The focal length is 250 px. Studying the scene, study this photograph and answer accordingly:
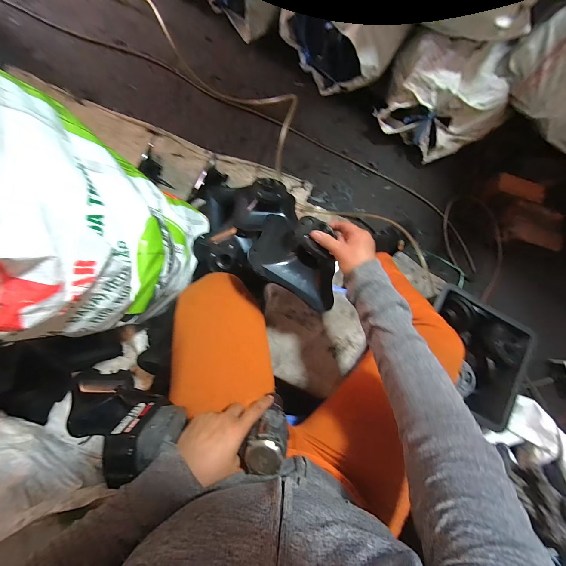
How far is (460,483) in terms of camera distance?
23.7 centimetres

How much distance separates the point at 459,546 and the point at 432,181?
1.025 meters

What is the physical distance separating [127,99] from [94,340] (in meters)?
0.884

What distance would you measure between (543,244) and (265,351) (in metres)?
1.169

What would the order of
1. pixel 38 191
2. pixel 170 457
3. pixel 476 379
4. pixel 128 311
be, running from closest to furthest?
pixel 38 191 → pixel 170 457 → pixel 128 311 → pixel 476 379

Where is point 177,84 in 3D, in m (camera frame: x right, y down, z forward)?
(-0.398, -0.748, 0.956)

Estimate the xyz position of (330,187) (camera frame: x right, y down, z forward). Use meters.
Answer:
(0.172, -0.348, 0.926)

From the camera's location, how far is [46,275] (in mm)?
231

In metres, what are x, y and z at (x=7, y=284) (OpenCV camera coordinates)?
(-0.245, 0.001, 0.225)

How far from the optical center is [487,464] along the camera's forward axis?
256mm

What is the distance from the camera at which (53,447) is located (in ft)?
2.179

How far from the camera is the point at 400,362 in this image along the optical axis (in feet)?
1.117

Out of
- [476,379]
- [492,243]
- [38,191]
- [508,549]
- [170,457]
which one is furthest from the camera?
[492,243]

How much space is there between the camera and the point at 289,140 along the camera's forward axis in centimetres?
92.7

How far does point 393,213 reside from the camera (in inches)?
36.83

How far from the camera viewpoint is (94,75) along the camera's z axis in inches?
38.72

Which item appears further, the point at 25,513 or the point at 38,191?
the point at 25,513

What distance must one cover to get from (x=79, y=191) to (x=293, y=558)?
408 millimetres

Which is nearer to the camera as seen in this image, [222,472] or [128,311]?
[222,472]

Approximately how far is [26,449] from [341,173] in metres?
1.192

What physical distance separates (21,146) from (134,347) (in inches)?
26.85

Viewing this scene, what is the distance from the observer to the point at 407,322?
0.359m

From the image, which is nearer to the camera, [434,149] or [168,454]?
[168,454]
